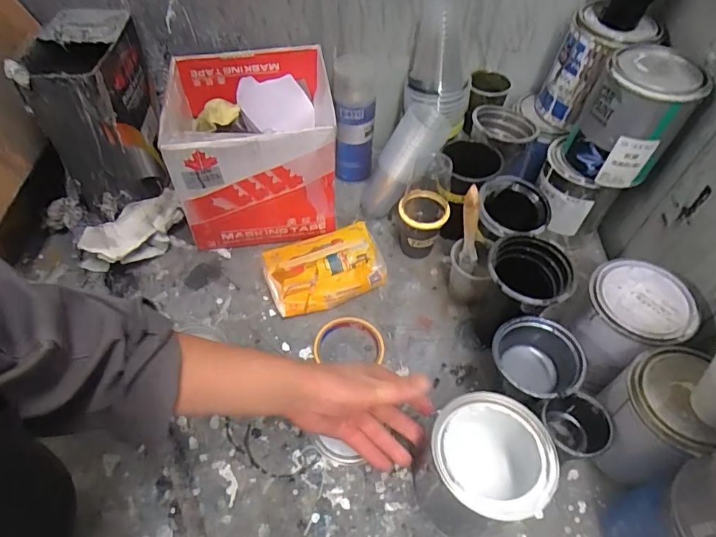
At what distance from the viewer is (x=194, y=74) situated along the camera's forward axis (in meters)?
0.713

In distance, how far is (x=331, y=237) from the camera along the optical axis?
2.215ft

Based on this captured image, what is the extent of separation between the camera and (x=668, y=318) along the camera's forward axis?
52.2cm

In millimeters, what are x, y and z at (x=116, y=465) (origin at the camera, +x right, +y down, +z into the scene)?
(-283, 231, 539)

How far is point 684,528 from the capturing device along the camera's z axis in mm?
397

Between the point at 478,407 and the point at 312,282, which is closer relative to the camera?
the point at 478,407

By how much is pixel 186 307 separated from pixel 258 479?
0.872 ft

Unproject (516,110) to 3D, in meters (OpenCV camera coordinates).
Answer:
(0.245, -0.245, 0.760)

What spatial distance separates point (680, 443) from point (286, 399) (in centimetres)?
35.5

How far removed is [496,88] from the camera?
716mm

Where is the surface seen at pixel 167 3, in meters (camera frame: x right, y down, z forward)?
(-0.280, -0.389, 0.681)

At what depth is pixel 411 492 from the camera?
0.536 m

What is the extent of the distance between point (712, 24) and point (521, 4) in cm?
22.1

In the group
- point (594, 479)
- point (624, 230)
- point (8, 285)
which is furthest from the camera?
point (624, 230)

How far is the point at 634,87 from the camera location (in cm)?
55.5

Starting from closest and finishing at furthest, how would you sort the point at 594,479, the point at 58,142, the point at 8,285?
the point at 8,285
the point at 594,479
the point at 58,142

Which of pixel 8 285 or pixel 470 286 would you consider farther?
pixel 470 286

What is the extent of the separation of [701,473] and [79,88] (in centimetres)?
74.4

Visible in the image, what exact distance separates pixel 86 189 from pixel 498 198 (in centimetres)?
60.8

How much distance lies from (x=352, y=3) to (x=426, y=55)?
0.442ft

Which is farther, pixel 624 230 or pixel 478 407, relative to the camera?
pixel 624 230

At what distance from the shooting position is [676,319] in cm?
52.1

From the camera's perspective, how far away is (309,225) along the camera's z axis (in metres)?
0.708
